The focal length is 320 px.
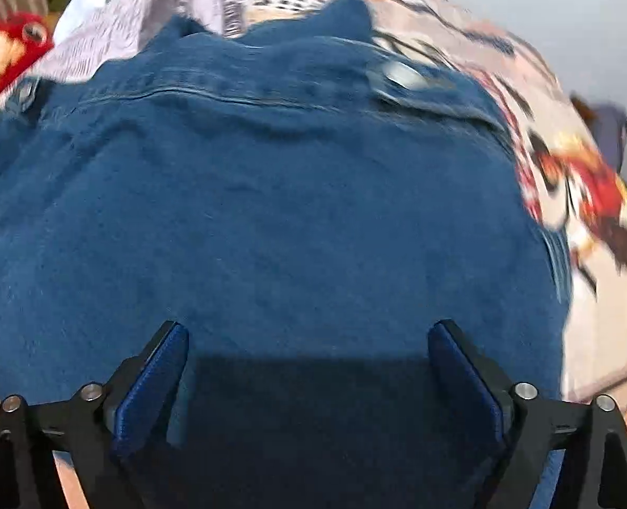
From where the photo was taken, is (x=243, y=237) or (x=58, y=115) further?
(x=58, y=115)

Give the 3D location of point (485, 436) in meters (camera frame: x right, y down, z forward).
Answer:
(0.046, 0.049, 0.067)

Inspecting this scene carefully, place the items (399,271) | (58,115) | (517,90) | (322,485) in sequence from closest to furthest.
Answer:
1. (322,485)
2. (399,271)
3. (58,115)
4. (517,90)

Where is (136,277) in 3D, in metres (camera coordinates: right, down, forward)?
(-0.074, 0.010, 0.121)

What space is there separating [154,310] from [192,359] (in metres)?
0.025

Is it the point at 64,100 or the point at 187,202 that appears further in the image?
the point at 64,100

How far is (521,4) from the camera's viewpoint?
705mm

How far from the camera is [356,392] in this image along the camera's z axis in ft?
0.364

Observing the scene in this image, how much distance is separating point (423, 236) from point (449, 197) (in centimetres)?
2.9

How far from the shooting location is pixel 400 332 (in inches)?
4.61

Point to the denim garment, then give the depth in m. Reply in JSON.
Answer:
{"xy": [253, 205], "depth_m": 0.134}

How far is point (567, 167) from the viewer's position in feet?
0.731

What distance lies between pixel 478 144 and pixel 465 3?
46.56 inches

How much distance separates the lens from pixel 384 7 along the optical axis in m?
0.310

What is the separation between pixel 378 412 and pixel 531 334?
7.6 centimetres

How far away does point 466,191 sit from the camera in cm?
14.5

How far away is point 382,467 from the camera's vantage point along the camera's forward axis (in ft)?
0.316

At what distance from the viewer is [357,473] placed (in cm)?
9.6
